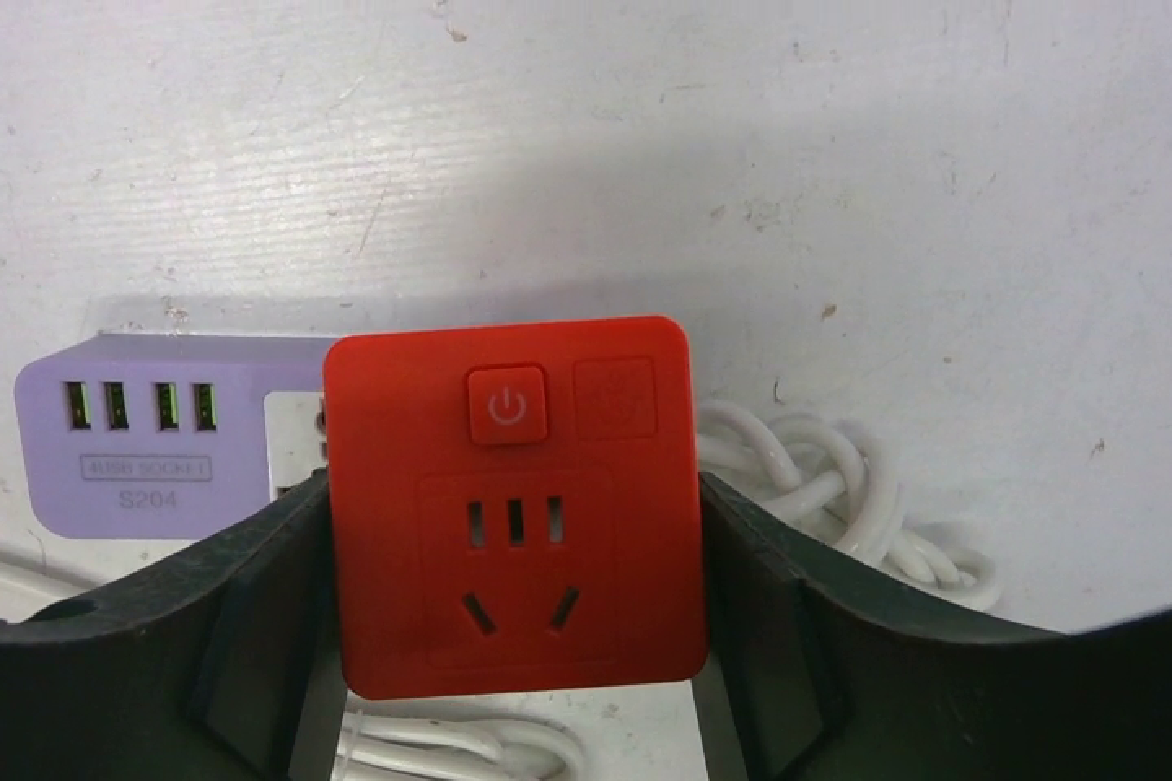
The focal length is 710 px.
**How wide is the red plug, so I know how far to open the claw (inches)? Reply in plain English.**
From the image, the width of the red plug is estimated at 2.2 in.

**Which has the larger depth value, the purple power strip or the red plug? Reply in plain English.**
Of the purple power strip and the red plug, the one sitting further away is the purple power strip.

